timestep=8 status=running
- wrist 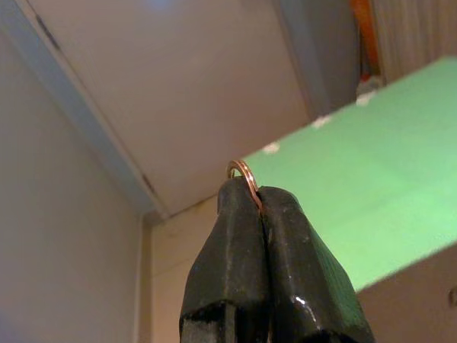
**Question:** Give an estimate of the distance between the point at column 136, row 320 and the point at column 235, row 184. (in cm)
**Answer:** About 104.7 cm apart.

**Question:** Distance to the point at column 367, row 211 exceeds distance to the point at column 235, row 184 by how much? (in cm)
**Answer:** My estimate is 34.4 cm.

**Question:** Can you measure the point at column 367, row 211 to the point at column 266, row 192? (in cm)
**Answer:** Estimated: 40.2 cm.

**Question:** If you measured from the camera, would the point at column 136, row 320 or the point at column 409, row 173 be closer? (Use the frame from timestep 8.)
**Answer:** Pretty sure it's the point at column 409, row 173.

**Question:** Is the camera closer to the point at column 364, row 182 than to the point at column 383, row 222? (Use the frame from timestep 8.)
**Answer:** no

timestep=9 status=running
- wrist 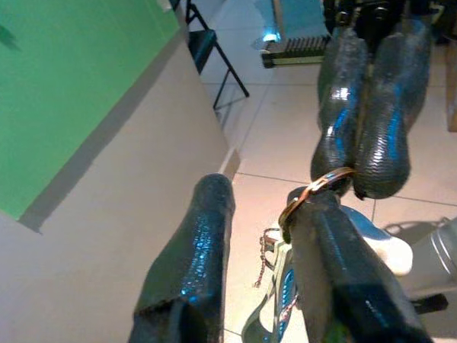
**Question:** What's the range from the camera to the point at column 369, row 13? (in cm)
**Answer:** 13.7 cm from the camera.

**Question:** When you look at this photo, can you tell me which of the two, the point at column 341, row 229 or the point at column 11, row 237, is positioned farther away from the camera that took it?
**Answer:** Probably the point at column 11, row 237.

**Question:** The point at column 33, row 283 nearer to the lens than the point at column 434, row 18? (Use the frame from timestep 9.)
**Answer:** no

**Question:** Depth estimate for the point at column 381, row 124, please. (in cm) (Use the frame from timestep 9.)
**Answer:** 10.1 cm or so.

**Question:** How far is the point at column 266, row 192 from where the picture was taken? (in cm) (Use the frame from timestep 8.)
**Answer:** Maybe 8.6 cm.

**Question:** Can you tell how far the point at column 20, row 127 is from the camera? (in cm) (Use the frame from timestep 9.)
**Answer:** The camera is 50.6 cm from the point at column 20, row 127.

